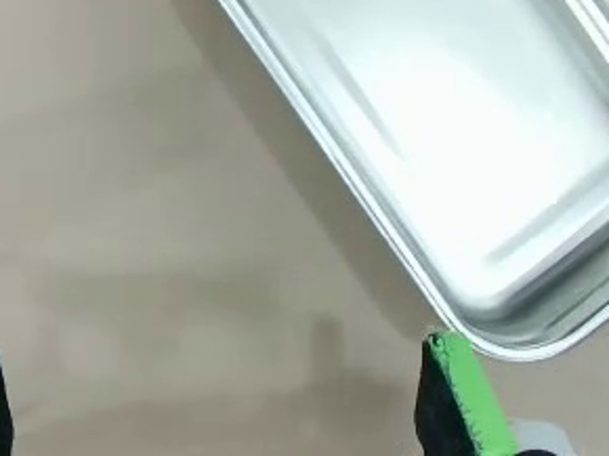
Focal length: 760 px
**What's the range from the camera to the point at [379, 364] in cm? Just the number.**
26.2

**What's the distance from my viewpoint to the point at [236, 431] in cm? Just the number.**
26.1

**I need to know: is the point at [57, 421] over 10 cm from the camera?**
Yes.

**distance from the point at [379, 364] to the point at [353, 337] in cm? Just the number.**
1.3

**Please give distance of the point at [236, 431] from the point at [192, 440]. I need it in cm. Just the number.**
1.6

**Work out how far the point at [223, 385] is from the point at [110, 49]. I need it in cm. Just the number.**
12.6

